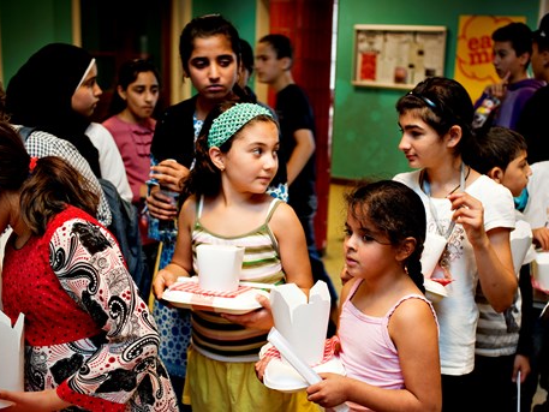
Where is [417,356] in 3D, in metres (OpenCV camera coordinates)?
(0.31, 0.32, 1.35)

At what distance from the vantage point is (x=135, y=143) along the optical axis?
3453 millimetres

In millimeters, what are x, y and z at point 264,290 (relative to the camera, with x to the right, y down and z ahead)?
(-25, 220, 1667)

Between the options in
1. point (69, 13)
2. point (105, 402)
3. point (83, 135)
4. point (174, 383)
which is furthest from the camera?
point (69, 13)

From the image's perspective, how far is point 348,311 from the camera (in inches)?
59.7

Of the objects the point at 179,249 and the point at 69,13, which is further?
the point at 69,13

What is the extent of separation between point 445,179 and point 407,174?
0.13m

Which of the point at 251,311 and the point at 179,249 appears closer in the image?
the point at 251,311

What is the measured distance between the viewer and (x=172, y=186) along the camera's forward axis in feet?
6.46

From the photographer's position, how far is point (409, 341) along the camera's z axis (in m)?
1.36

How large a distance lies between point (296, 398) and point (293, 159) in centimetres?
211

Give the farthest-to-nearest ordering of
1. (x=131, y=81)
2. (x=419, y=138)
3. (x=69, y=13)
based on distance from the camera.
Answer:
1. (x=69, y=13)
2. (x=131, y=81)
3. (x=419, y=138)

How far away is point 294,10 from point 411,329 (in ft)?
13.0

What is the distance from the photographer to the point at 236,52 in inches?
84.0

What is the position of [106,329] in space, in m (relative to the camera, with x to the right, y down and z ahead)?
(-0.35, 0.26, 1.34)

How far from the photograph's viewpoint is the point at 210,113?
190 centimetres

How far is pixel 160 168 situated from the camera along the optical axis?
6.44 ft

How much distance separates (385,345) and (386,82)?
6.64m

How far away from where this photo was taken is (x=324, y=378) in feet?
4.28

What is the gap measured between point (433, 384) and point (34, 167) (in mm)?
1015

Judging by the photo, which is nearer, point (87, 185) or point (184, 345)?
point (87, 185)

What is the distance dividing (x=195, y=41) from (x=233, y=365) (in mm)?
1033

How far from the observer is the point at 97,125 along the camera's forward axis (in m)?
2.75
